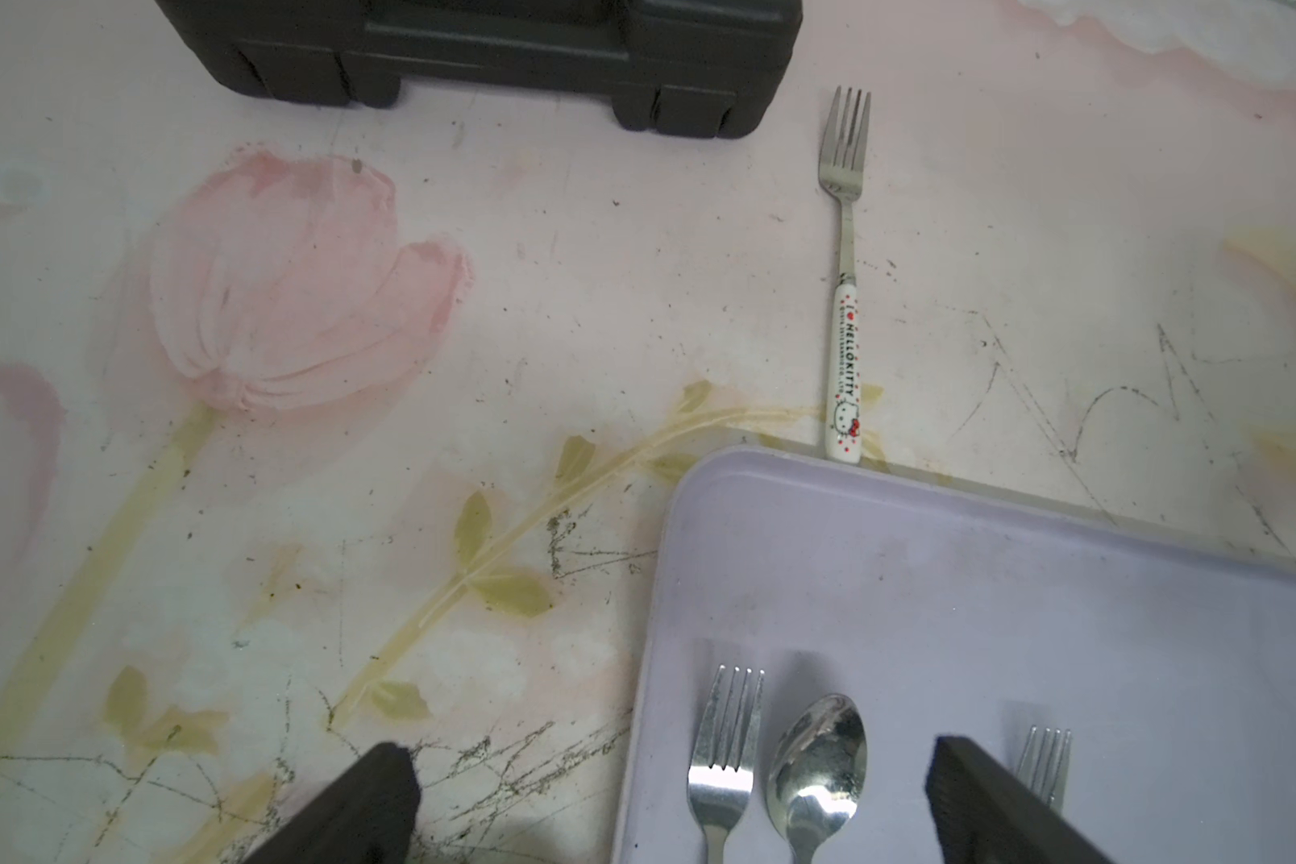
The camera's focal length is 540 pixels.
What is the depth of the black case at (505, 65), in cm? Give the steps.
Real span ≈ 22.4 cm
Edge pixels: (205, 65), (786, 65)
Apparent span = 786 - 205 = 581 px
Distance = focal length · real span / apparent span = 540 · 22.4 / 581 = 20.8 cm
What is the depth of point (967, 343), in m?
0.267
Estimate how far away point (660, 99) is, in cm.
23.3
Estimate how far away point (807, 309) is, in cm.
25.5
